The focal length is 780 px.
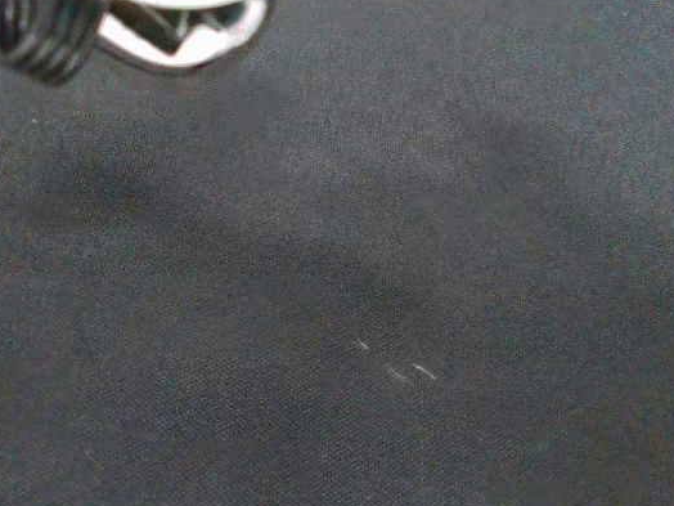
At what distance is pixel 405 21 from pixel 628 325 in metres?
0.097

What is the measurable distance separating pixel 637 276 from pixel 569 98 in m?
0.052

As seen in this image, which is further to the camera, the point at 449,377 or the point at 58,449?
the point at 449,377

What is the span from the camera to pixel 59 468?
14.7 centimetres

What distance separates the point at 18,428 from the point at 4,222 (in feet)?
0.145

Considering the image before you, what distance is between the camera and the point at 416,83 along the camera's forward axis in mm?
203

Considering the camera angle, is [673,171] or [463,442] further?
[673,171]

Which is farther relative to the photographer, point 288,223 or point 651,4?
point 651,4

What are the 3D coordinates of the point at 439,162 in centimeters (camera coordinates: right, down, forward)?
(2.5, -2.2, 19.4)

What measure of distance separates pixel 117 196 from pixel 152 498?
0.215 feet

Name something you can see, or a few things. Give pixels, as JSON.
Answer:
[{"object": "coiled black wire", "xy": [36, 28]}]

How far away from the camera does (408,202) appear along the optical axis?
0.188 m

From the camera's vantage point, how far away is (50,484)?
0.145m

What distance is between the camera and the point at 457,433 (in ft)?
0.543

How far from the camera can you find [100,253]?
0.167 metres

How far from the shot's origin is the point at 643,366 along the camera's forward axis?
0.595ft

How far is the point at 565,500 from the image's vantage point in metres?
0.164

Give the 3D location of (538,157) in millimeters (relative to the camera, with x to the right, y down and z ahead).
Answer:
(51, -24, 201)
